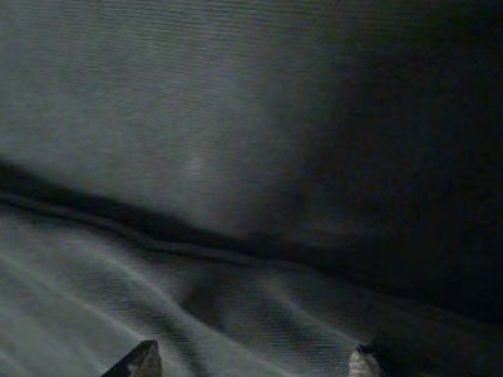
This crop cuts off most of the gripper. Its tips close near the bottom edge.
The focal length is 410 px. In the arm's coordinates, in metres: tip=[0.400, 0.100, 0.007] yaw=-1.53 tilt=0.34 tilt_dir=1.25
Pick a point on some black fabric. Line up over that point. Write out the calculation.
Black fabric: pixel (193, 175)
Going straight down, the gripper lands at: (270, 343)
Offset right in the image ≈ -0.022 m
Offset up in the image ≈ 0.042 m
Image right, in the arm's axes = (cos(yaw), sin(yaw)) = (cos(-1.53), sin(-1.53)) = (0.041, -0.999)
Image up, in the arm's axes = (-sin(yaw), cos(yaw)) = (0.999, 0.041)
Move = offset right · image right + offset up · image up = -0.022 · (0.041, -0.999) + 0.042 · (0.999, 0.041) = (0.041, 0.024) m
New position = tip + move = (0.400, 0.100) + (0.041, 0.024) = (0.441, 0.124) m
Length of the move = √(0.041² + 0.024²) = 0.048 m
Lined up before the move (within 0.02 m)? 0.048 ≥ 0.02, so no
